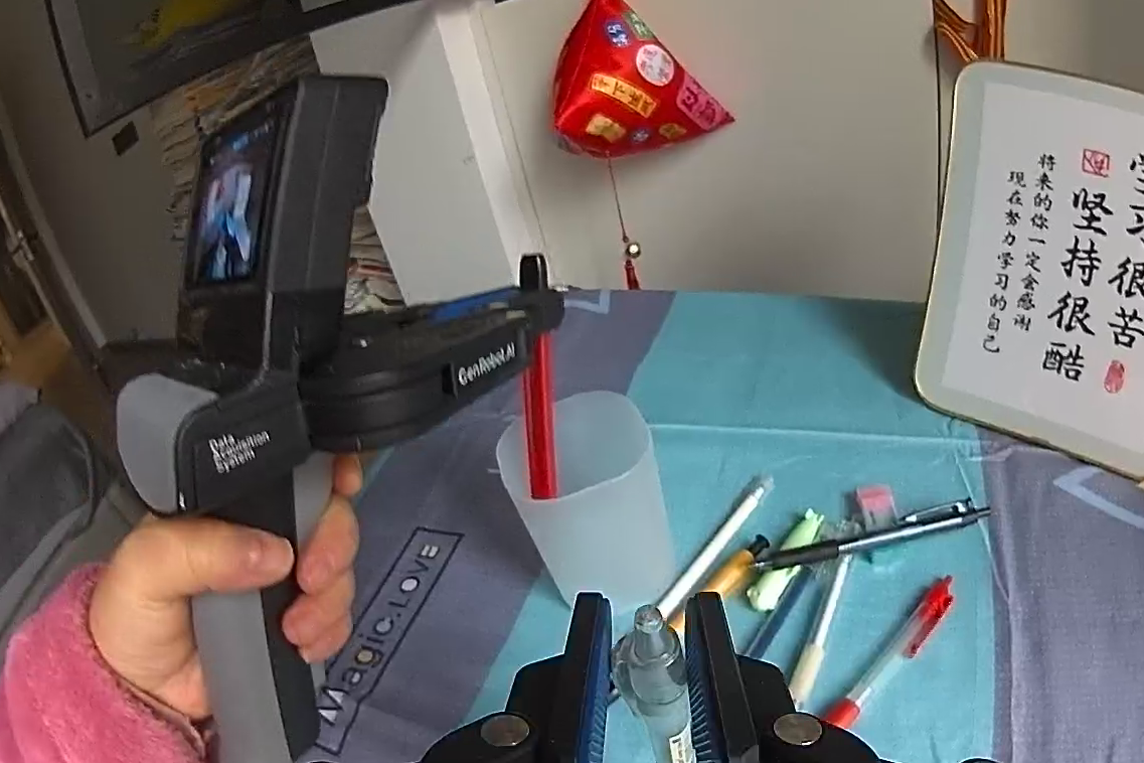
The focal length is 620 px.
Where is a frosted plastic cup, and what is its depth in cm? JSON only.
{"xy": [603, 537], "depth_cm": 28.1}
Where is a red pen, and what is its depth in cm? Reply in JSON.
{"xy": [933, 605], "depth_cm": 27.9}
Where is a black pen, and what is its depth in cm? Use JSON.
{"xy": [955, 514], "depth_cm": 30.5}
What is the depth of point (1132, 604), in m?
0.251
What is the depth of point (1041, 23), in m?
0.411
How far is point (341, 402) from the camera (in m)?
0.134
